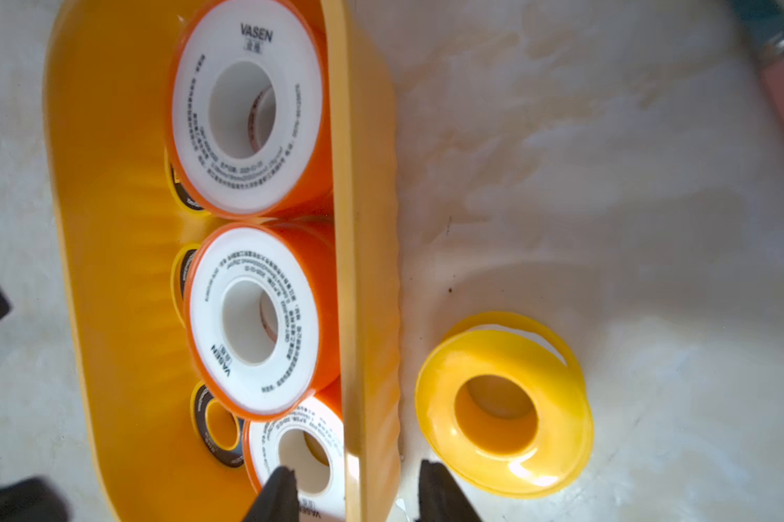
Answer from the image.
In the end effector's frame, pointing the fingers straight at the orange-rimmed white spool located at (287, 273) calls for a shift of 2.6 centimeters left and 3.5 centimeters up.
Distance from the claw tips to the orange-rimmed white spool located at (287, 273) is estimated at 6.7 centimeters.
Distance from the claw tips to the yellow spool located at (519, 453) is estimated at 6.1 centimeters.
